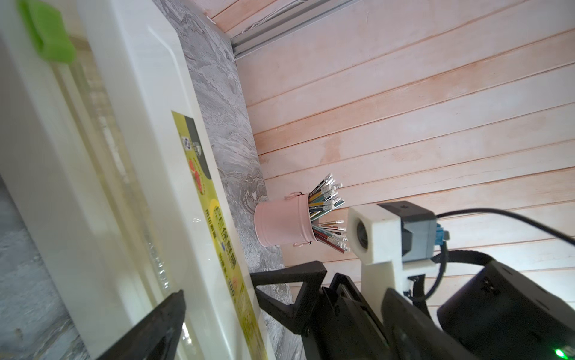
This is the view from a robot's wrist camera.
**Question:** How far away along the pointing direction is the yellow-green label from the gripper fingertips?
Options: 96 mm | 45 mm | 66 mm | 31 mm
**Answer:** 66 mm

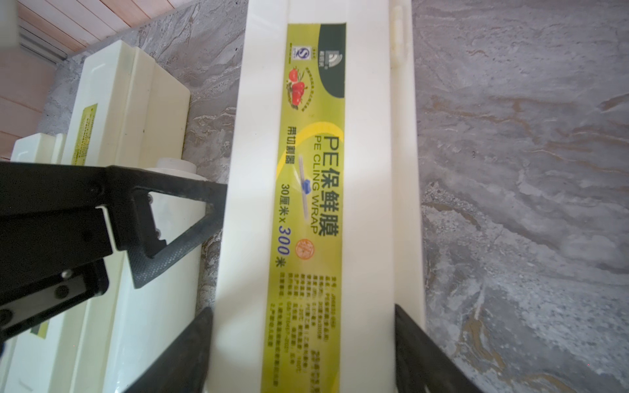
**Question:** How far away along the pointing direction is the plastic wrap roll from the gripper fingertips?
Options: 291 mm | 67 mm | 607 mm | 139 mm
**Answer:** 67 mm

